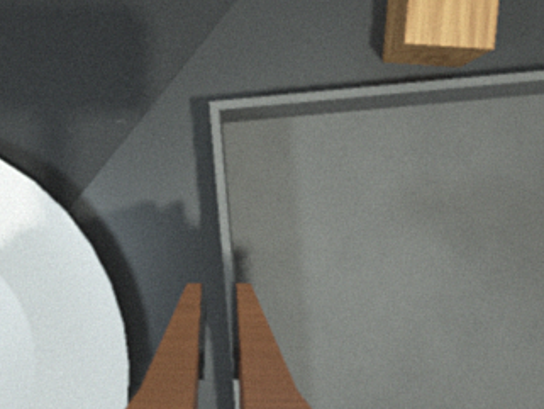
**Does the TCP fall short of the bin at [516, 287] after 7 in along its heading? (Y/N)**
N

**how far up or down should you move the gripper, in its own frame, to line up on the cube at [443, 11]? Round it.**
up by 3 in

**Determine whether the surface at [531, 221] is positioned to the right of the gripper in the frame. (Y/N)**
Y

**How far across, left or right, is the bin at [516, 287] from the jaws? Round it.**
right by 6 in

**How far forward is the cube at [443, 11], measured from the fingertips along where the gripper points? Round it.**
roughly 5 in

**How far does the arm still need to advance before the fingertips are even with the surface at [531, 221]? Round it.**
roughly 4 in

